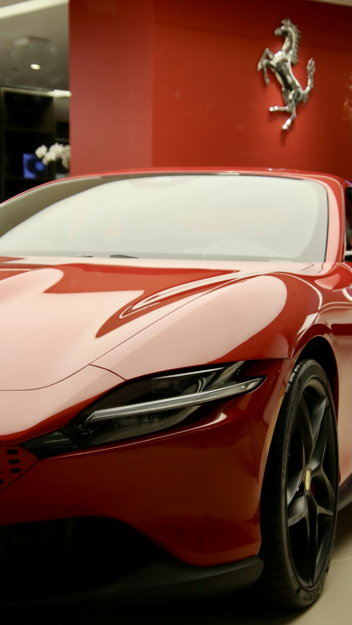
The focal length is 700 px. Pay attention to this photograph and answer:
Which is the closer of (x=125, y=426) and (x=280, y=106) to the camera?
(x=125, y=426)

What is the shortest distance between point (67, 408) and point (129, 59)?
6159 millimetres

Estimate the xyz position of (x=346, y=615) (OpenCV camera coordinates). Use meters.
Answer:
(0.37, 0.66, 1.54)

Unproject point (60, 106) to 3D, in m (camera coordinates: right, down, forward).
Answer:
(-2.04, -3.64, 12.41)

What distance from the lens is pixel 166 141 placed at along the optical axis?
264 inches

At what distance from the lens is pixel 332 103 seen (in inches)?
320

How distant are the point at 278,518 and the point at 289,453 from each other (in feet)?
0.63

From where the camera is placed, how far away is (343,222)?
212 centimetres

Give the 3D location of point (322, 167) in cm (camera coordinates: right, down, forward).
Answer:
(171, -169, 821)

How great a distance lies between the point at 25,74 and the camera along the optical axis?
37.4 ft

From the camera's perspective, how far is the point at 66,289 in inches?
60.8

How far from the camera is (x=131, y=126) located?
673 centimetres

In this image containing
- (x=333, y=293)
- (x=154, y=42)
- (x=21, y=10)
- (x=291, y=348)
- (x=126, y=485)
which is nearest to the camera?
(x=126, y=485)

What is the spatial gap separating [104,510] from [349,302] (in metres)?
1.00

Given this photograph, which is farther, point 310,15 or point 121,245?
point 310,15

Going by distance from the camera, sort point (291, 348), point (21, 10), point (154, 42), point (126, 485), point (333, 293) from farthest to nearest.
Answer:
1. point (21, 10)
2. point (154, 42)
3. point (333, 293)
4. point (291, 348)
5. point (126, 485)

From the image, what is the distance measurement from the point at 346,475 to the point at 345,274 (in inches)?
21.7

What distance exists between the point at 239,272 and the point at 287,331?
0.28 m

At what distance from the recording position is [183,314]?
4.30 feet

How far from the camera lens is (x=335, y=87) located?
26.6ft

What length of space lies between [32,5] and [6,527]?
27.0 ft

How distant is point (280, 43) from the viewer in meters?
7.51

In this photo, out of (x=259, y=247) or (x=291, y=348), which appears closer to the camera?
(x=291, y=348)
